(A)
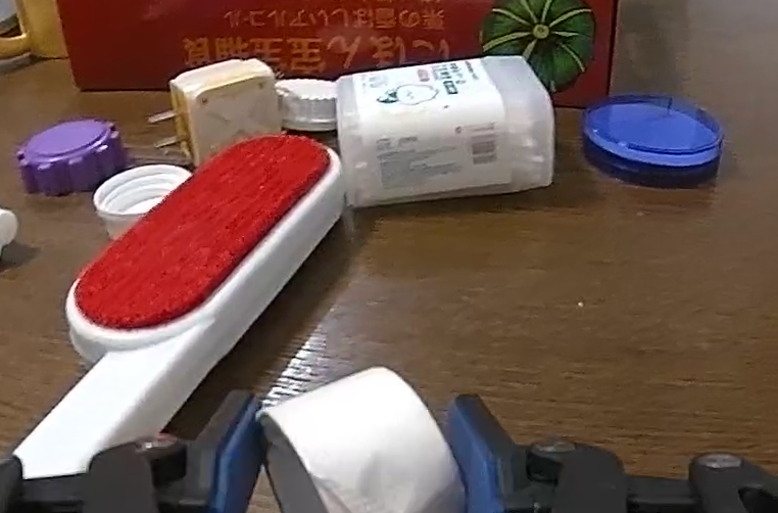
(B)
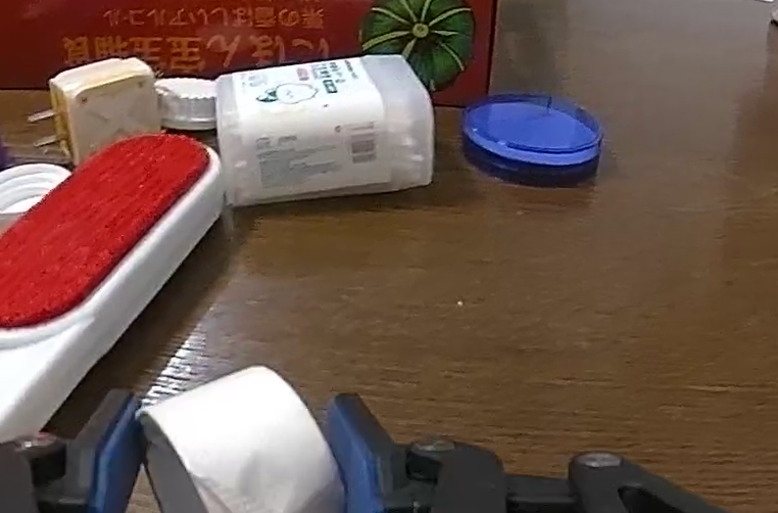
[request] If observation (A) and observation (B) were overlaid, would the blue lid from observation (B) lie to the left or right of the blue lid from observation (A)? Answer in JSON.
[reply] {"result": "left"}
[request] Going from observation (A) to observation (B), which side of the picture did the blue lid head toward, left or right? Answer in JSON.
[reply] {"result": "left"}
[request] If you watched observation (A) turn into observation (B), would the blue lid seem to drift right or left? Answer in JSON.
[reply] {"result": "left"}
